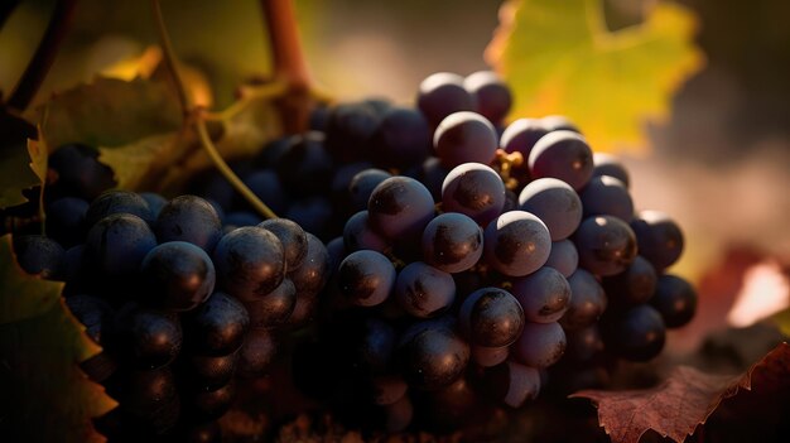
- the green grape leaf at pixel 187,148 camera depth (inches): 11.4
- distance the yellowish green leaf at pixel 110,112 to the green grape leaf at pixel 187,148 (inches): 0.9
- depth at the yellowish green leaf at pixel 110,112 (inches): 11.3
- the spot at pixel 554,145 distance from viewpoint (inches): 10.1
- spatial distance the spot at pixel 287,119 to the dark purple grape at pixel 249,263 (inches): 4.0
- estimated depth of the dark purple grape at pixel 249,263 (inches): 8.8
